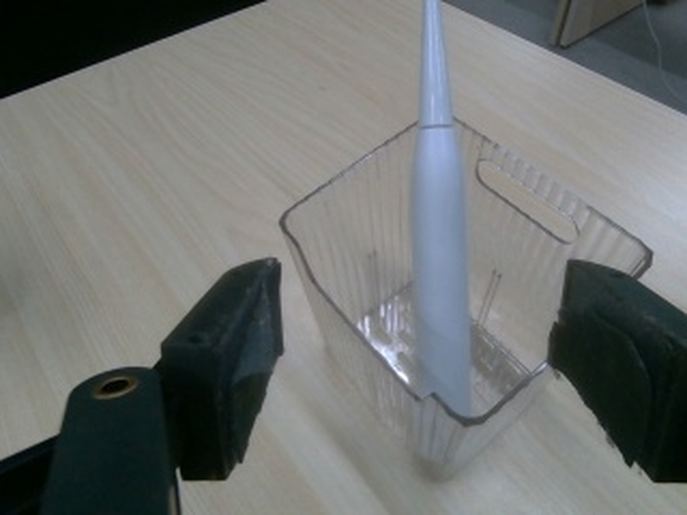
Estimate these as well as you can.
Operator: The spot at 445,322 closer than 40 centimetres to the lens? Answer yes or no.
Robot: yes
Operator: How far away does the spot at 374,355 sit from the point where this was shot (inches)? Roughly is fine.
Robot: Roughly 7 inches from the viewpoint.
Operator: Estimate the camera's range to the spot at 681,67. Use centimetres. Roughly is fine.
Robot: Roughly 137 centimetres from the viewpoint.
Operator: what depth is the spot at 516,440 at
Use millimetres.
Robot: It's about 228 millimetres away.
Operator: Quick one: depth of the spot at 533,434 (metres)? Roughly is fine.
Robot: Around 0.23 metres.
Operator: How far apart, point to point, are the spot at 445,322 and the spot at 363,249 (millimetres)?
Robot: I'd say 60 millimetres.
